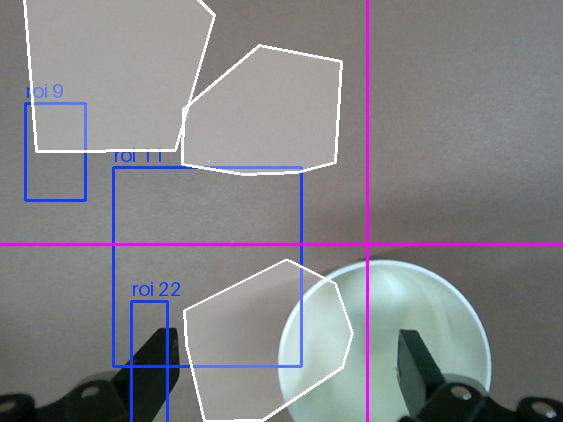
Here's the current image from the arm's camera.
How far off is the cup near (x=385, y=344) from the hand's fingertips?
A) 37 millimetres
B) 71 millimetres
B)
